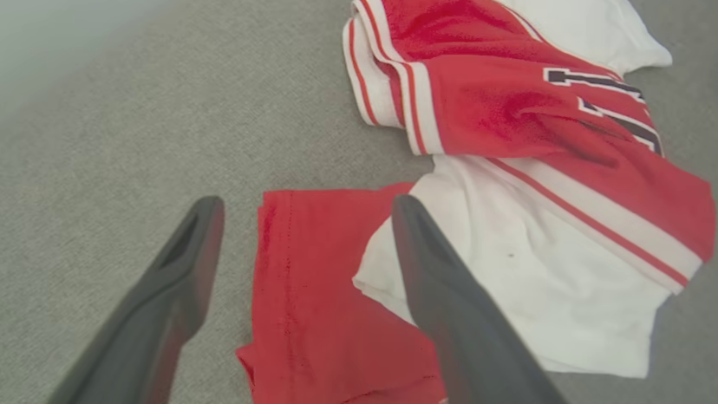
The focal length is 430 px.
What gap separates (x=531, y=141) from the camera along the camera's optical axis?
0.220 m

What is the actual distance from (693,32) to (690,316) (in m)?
0.207

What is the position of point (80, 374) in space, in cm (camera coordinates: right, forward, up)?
(-4.2, 6.0, -2.6)

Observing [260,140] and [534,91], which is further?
[260,140]

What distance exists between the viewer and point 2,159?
283 mm

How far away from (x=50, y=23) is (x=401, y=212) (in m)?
0.510

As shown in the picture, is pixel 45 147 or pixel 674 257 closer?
pixel 674 257

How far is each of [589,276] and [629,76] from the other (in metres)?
0.168

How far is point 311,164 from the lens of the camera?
0.877 ft

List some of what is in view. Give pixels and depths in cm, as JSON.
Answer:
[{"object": "garment", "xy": [507, 114], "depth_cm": 22.3}]

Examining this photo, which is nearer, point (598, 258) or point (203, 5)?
point (598, 258)

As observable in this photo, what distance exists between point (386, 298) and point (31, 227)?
0.234 meters

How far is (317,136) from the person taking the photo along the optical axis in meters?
0.275

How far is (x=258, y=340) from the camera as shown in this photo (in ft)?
0.677

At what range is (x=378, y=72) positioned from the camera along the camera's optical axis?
27.7 cm

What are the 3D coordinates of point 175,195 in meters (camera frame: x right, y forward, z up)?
(-0.118, 0.261, 0.004)

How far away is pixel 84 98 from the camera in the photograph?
30.2 cm

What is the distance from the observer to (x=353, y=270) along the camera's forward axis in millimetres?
220
